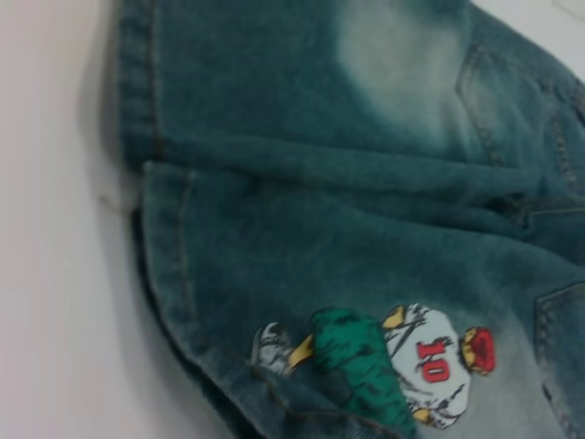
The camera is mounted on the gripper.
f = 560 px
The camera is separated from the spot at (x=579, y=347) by 14.5 inches.
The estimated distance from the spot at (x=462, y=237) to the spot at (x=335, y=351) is 3.9 inches.
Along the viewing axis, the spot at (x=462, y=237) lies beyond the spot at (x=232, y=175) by 2.5 inches.
